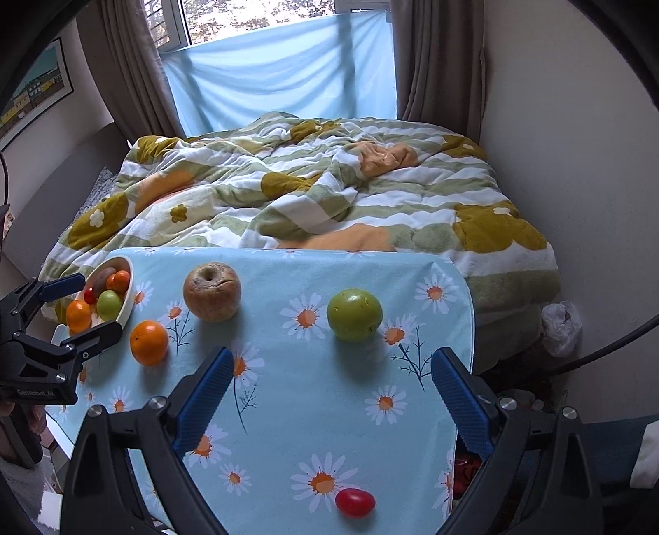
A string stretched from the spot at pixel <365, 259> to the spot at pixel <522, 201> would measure 83 cm.
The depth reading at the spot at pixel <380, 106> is 117 cm.
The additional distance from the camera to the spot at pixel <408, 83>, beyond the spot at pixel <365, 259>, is 60 cm.
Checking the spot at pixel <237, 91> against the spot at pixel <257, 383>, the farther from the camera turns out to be the spot at pixel <237, 91>.
